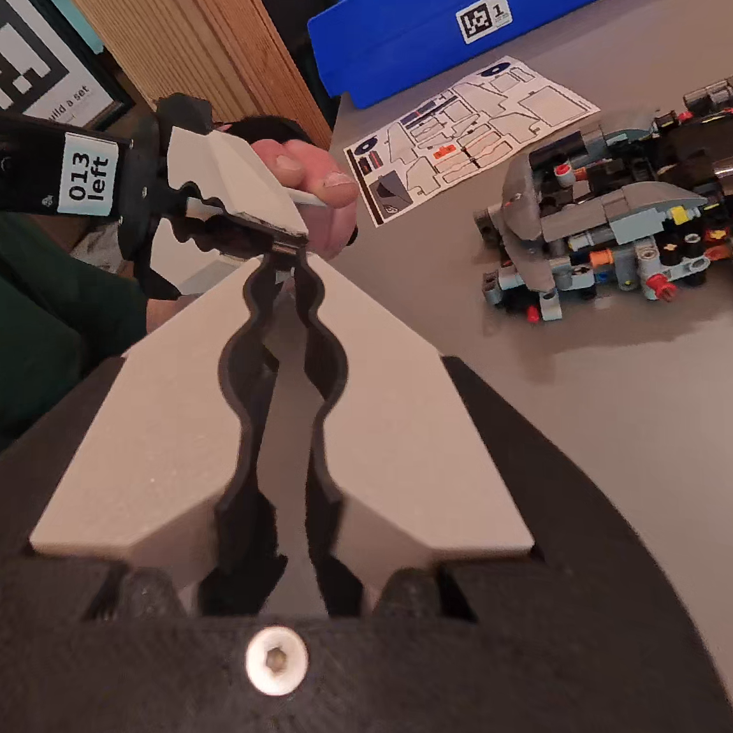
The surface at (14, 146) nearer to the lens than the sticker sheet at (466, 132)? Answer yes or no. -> Yes
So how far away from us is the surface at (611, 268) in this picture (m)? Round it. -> 0.25m
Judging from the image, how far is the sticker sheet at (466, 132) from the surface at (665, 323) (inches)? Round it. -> 9in
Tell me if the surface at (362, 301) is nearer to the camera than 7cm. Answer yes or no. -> No
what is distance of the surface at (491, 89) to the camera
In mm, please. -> 416mm
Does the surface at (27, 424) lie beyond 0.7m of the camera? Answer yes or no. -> No
